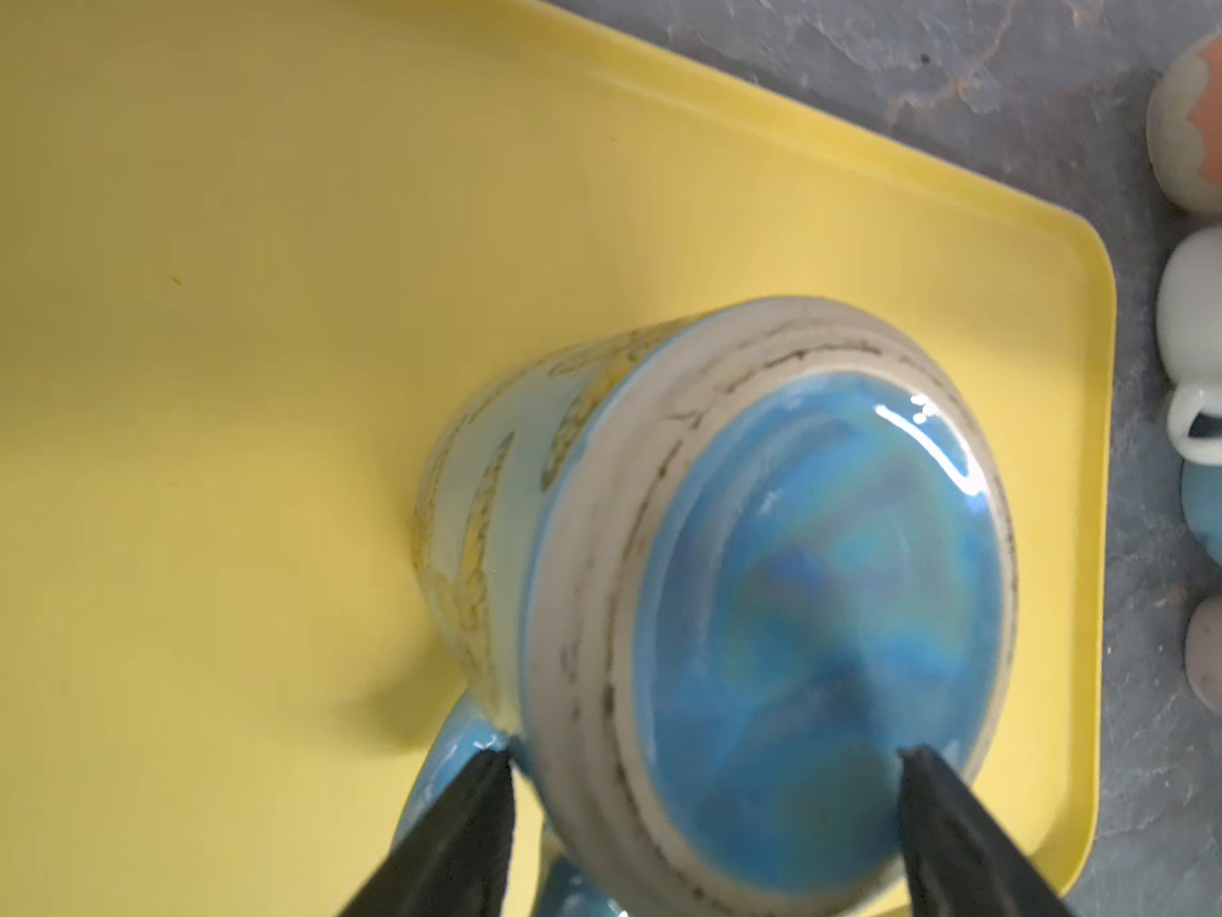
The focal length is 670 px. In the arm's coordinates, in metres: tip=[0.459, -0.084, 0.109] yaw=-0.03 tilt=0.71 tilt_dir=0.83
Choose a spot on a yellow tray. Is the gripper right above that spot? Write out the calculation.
Yellow tray: at (257, 174)
Spot straight below the gripper: (700, 783)
Gap right in the image ≈ -0.061 m
Gap up in the image ≈ 0.101 m
Image right, in the arm's axes = (cos(yaw), sin(yaw)) = (cos(-0.03), sin(-0.03)) = (1.000, -0.030)
Image up, in the arm's axes = (-sin(yaw), cos(yaw)) = (0.030, 1.000)
Move = gap right × image right + gap up × image up = -0.061 × (1.000, -0.030) + 0.101 × (0.030, 1.000) = (-0.058, 0.103) m
New position = tip + move = (0.459, -0.084) + (-0.058, 0.103) = (0.401, 0.019) m
Length of the move = √((-0.058)² + 0.103²) = 0.118 m
Lined up (within 0.02 m)? 0.118 ≥ 0.02, so no
